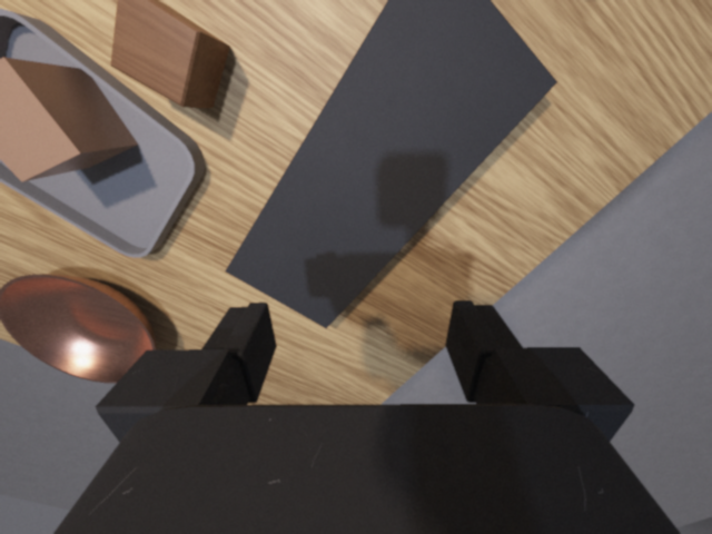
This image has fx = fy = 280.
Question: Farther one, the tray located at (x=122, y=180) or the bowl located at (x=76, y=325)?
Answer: The bowl.

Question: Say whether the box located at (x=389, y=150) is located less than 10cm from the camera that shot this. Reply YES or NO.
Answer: NO.

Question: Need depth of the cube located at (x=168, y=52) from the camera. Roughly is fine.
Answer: 15cm.

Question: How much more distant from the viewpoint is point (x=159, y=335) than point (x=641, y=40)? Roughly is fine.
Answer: 13cm.

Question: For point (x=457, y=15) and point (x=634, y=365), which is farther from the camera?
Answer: Point (x=634, y=365).

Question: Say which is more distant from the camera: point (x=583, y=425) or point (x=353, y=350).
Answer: Point (x=353, y=350).

